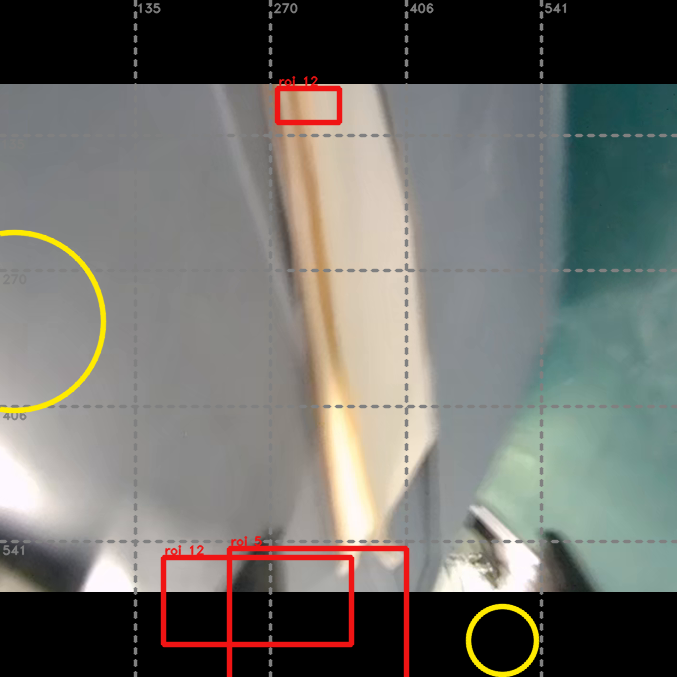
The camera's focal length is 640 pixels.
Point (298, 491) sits 0.111 meters from the camera.
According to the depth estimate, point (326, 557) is 0.128 meters from the camera.
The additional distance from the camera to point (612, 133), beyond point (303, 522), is 0.043 meters.
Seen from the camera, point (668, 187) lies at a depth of 0.154 meters.
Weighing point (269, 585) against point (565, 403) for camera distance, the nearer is point (269, 585).
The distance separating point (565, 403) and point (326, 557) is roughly 0.164 meters.
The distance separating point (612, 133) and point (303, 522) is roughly 0.119 meters.
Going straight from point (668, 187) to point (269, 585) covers 0.128 meters.
